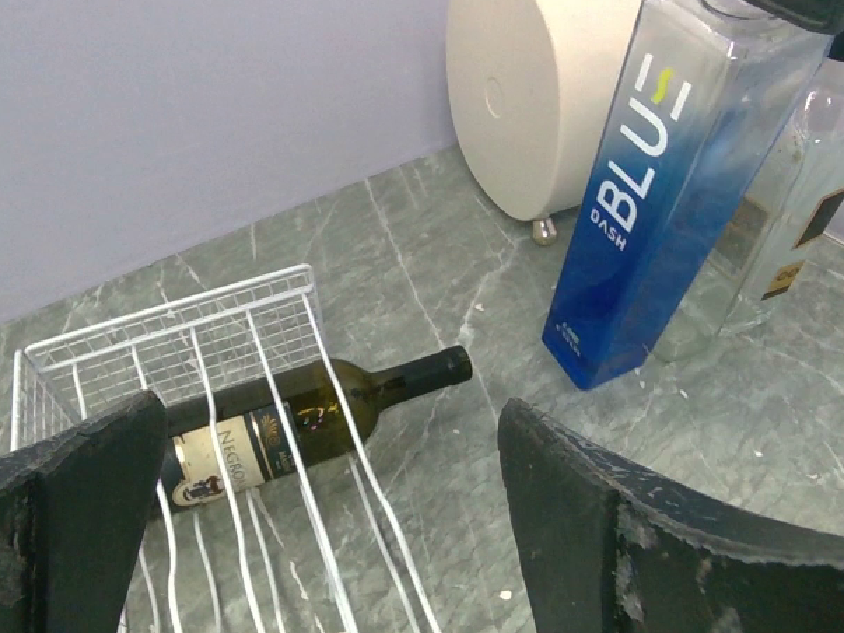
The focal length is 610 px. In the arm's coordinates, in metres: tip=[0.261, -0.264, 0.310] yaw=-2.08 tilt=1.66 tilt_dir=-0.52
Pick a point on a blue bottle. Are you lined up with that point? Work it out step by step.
Blue bottle: pixel (721, 62)
Where the gripper would land if lowered vertically: below the picture
Gap right in the picture ~ 0.162 m
Gap up in the picture ~ 0.171 m
Picture right, in the arm's axes = (cos(yaw), sin(yaw)) = (cos(-2.08), sin(-2.08)) = (-0.487, -0.873)
Picture up, in the arm's axes = (-sin(yaw), cos(yaw)) = (0.873, -0.487)
Move = gap right * picture right + gap up * picture up = 0.162 * (-0.487, -0.873) + 0.171 * (0.873, -0.487) = (0.070, -0.225) m
New position = tip + move = (0.261, -0.264) + (0.070, -0.225) = (0.331, -0.489) m
Length of the move = sqrt(0.070**2 + (-0.225)**2) = 0.236 m
Lined up (within 0.02 m)? 0.236 >= 0.02, so no
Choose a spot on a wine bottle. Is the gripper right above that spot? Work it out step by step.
Wine bottle: pixel (255, 447)
Where the gripper would land if lowered vertically: below the picture
Gap right in the picture ~ -0.080 m
Gap up in the picture ~ 0.143 m
Picture right, in the arm's axes = (cos(yaw), sin(yaw)) = (cos(-2.08), sin(-2.08)) = (-0.487, -0.873)
Picture up, in the arm's axes = (-sin(yaw), cos(yaw)) = (0.873, -0.487)
Move = gap right * picture right + gap up * picture up = -0.080 * (-0.487, -0.873) + 0.143 * (0.873, -0.487) = (0.164, 0.000) m
New position = tip + move = (0.261, -0.264) + (0.164, 0.000) = (0.425, -0.264) m
Length of the move = sqrt(0.164**2 + 0.000**2) = 0.164 m
Lined up (within 0.02 m)? 0.164 >= 0.02, so no
